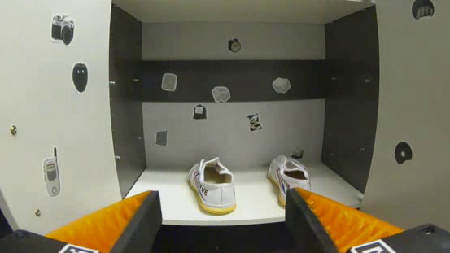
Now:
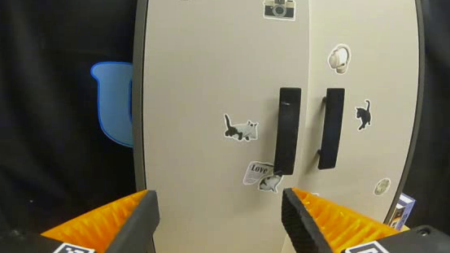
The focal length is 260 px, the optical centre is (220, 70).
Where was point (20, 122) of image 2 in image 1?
hidden
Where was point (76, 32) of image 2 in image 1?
hidden
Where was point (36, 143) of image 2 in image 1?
hidden
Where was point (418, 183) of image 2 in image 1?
hidden
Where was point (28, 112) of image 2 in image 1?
hidden
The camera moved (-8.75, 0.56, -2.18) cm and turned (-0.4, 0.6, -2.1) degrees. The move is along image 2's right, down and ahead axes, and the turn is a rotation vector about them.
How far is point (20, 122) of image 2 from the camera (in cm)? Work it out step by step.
In image 1: hidden, so can't triangulate
Depth: about 68.4 cm
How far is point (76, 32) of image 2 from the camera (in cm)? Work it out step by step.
In image 1: hidden, so can't triangulate
Depth: about 76.9 cm
